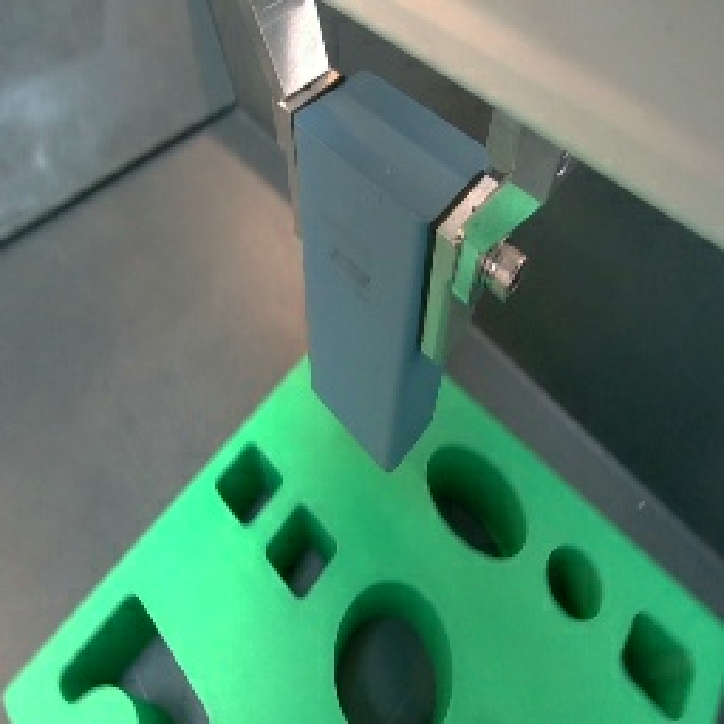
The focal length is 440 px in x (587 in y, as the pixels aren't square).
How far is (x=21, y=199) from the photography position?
38.7cm

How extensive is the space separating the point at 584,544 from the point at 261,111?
0.408 meters

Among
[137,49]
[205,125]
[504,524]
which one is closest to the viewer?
[504,524]

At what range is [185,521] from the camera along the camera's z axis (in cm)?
22.1

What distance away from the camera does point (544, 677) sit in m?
0.191

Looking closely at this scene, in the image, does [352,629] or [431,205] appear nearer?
[431,205]

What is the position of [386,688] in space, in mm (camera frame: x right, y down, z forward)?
(17, 130, 233)

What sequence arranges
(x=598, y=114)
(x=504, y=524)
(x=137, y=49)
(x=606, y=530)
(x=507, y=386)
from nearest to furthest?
(x=598, y=114)
(x=606, y=530)
(x=504, y=524)
(x=507, y=386)
(x=137, y=49)

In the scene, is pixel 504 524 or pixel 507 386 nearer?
pixel 504 524

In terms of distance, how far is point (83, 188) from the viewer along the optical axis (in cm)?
41.1

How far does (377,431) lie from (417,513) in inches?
2.59

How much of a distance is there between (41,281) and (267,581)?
11.75 inches

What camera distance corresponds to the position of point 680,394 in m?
0.252

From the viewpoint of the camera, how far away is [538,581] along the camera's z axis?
0.209m

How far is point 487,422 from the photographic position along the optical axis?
0.248m

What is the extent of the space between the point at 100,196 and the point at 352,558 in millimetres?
366

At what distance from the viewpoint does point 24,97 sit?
1.255ft

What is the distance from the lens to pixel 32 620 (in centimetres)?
24.6

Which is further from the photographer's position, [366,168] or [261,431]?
[261,431]

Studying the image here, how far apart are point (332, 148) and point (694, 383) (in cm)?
23.8

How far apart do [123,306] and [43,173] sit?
141mm

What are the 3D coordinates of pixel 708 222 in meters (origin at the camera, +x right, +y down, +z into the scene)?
(0.051, -0.015, 0.063)

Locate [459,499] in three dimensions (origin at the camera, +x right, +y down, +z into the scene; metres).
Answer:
(0.065, 0.064, 0.273)
